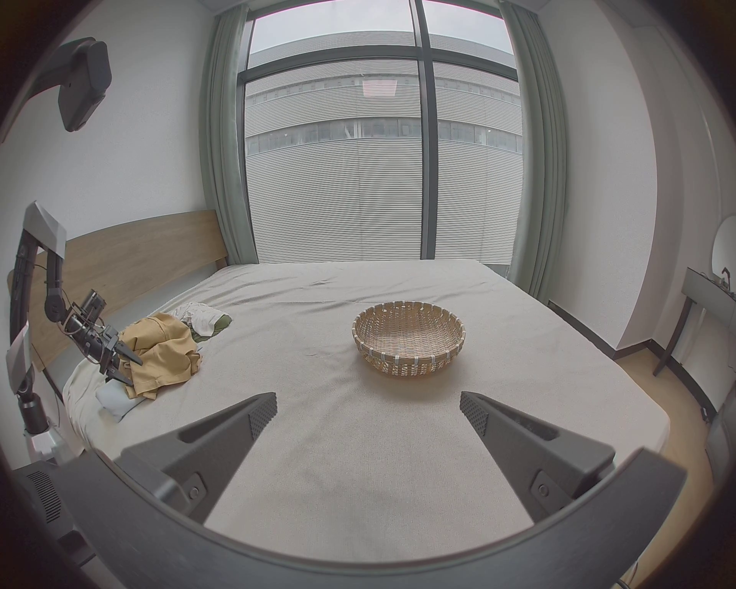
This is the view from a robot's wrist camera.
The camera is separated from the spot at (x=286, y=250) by 150.4 centimeters.
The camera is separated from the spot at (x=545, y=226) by 110.6 centimeters.
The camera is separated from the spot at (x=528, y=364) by 39.8 centimeters.
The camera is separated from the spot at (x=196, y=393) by 36.0 centimeters.
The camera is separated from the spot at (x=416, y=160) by 124.9 centimeters.
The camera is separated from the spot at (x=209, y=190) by 117.6 centimeters.
